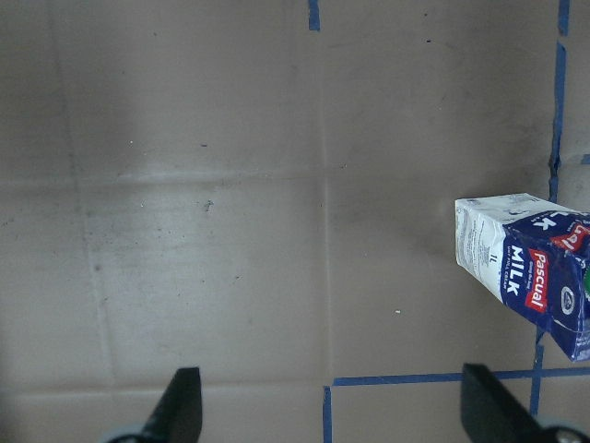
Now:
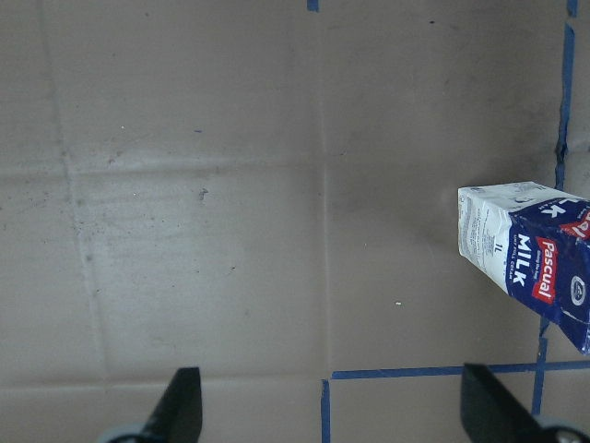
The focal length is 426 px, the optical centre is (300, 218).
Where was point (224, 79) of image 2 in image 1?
[229, 96]
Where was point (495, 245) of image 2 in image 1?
[490, 256]
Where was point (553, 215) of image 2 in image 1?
[544, 228]
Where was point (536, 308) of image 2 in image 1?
[530, 317]
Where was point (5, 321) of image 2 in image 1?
[15, 329]
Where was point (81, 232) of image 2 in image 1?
[90, 242]
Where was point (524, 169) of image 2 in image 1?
[518, 181]
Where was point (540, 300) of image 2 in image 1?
[533, 309]
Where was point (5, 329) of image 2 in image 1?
[16, 337]
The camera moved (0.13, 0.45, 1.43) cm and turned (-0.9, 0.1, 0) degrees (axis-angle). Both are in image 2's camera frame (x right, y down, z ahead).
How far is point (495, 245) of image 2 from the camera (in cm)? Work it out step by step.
Match in image 1: (490, 256)
Lens distortion: small
Without the rotation = (490, 256) rotated by (0.9, -0.1, 0) degrees = (489, 249)
Parallax in x = 489 - 495 = -6 px, too small to triangulate
Estimated depth ≈ 34.6 cm
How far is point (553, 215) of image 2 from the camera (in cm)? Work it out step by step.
Match in image 1: (544, 228)
Lens distortion: small
Without the rotation = (544, 228) rotated by (0.9, -0.1, 0) degrees = (543, 221)
Parallax in x = 543 - 553 = -10 px
Pixels from centre = 543 - 300 = 243 px
Depth = (focal length * move right - pixels from centre * move ahead) / parallax = (426 * 0.13 - 243 * 1.43) / (-10) = (55.38 - 347.49) / (-10) = -292.11 / (-10) = 29.2 cm
